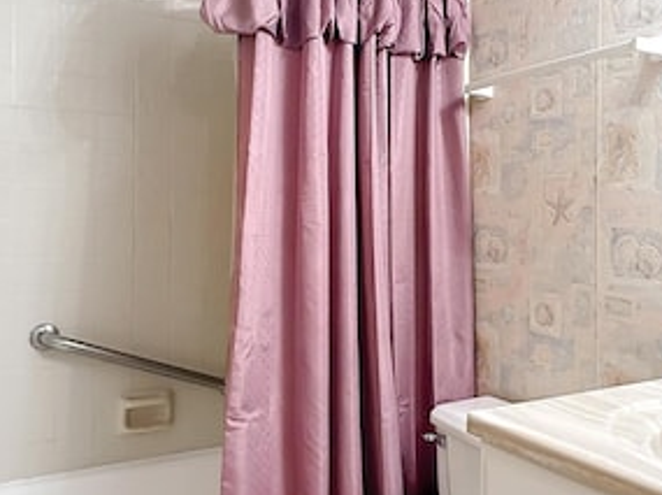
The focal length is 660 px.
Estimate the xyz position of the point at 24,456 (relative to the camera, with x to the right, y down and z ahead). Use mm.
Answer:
(-881, 612, 2191)

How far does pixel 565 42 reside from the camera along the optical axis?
147 cm

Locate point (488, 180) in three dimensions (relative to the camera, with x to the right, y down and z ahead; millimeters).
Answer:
(437, -185, 1745)

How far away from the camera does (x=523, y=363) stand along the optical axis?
165cm

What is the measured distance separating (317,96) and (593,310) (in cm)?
82

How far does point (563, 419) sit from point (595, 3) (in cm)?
95

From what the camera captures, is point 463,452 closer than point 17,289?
Yes

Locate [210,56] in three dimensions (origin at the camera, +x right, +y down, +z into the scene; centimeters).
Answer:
(-39, -66, 234)

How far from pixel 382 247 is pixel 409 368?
348 mm

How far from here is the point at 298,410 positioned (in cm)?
167

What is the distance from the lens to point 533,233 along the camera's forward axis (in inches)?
62.8

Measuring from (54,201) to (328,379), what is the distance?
3.59 feet

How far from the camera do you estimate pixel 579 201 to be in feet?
4.74

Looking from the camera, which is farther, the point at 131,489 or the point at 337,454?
the point at 131,489

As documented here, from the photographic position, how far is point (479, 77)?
1.73 meters

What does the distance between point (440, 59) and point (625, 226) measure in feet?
2.38

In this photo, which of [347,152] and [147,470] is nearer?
[347,152]

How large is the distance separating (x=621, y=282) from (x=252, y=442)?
0.92 metres

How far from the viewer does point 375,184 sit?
1683 millimetres

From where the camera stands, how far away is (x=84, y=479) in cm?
219

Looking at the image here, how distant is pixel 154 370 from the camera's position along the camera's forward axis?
2.22 meters
